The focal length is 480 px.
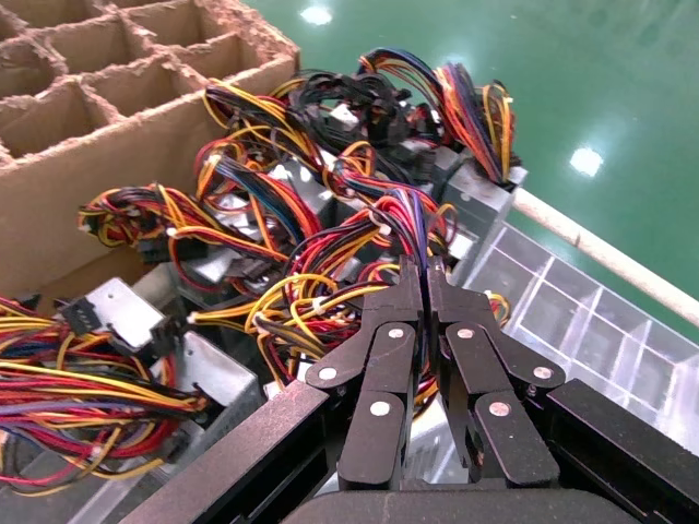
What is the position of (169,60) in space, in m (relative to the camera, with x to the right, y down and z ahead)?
(-0.185, -0.210, 0.513)

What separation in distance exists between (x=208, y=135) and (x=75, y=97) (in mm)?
123

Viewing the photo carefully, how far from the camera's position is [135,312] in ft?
1.191

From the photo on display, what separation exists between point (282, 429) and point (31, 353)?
284 millimetres

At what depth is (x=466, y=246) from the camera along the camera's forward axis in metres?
0.446

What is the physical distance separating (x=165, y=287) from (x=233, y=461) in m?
0.408

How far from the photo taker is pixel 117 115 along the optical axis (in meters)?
0.454

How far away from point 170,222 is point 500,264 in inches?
16.29

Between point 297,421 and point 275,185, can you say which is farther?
point 275,185

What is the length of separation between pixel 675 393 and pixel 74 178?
68.0cm

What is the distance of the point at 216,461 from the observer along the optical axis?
8.0cm

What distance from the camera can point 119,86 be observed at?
496mm

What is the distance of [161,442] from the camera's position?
0.300 metres

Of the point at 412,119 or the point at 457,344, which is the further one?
the point at 412,119

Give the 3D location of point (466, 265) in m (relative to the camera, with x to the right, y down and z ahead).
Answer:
(0.125, 0.004, 0.495)

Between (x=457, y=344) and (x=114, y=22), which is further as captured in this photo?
(x=114, y=22)

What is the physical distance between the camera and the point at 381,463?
7.6cm

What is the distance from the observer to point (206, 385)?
13.42 inches

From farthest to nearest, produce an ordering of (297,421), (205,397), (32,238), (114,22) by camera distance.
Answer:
1. (114,22)
2. (32,238)
3. (205,397)
4. (297,421)

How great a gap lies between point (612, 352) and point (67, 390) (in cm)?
56.8

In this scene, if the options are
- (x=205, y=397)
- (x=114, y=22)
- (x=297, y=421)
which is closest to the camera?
(x=297, y=421)

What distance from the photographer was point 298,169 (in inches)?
18.27

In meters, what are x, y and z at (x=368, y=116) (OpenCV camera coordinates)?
(0.020, -0.142, 0.466)
